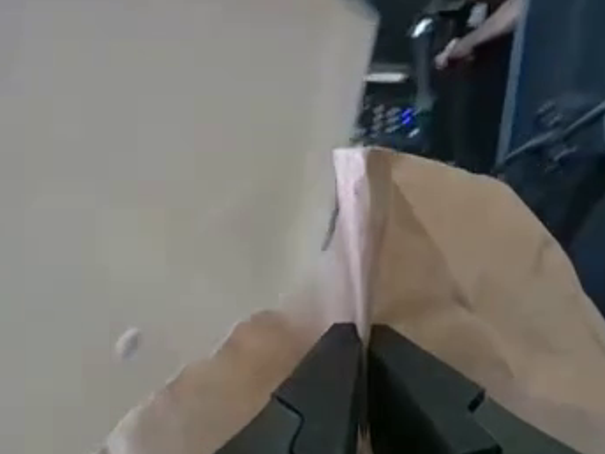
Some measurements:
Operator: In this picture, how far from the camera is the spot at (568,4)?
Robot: 1.120 m
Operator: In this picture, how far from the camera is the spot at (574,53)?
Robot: 1.117 m
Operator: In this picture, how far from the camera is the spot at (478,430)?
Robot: 0.063 m
